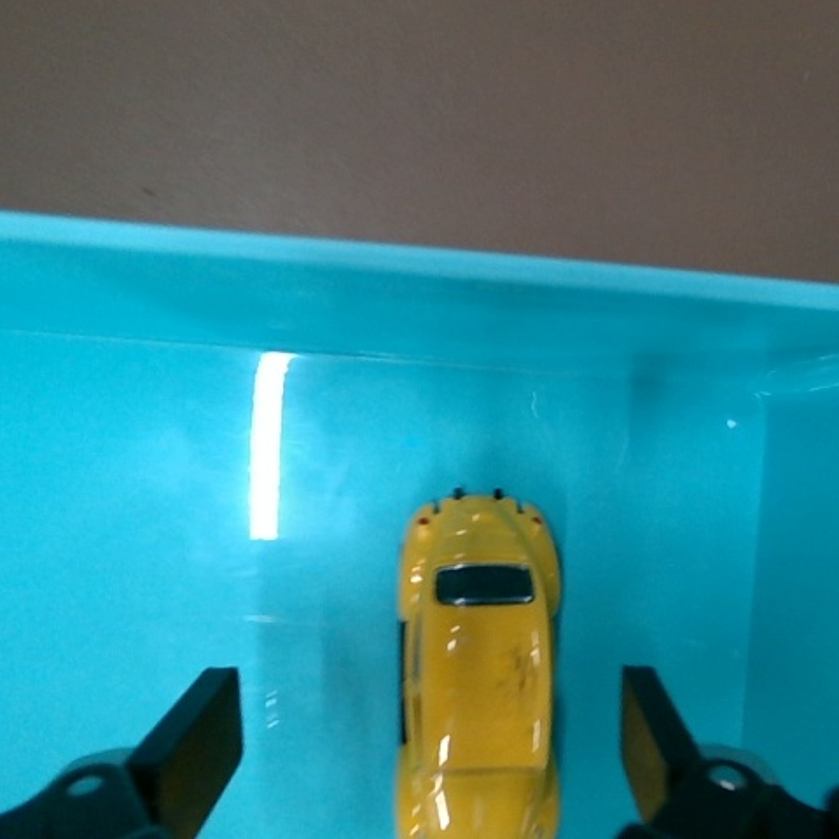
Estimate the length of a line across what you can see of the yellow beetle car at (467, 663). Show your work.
Actual size ~ 4.0 cm
Edge pixels: (402, 663), (552, 665)
Size in the image = sqrt((552 - 402)**2 + (665 - 663)**2) = 150 px
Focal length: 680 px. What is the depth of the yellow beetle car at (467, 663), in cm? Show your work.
Distance from the camera = focal length * actual size / size in the image = 680 * 4.0 / 150 = 18.1 cm
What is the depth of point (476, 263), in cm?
10.8
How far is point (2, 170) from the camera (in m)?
0.201
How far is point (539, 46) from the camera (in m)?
0.211
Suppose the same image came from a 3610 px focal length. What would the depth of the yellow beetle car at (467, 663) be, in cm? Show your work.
Distance from the camera = focal length * actual size / size in the image = 3610 * 4.0 / 150 = 96.3 cm
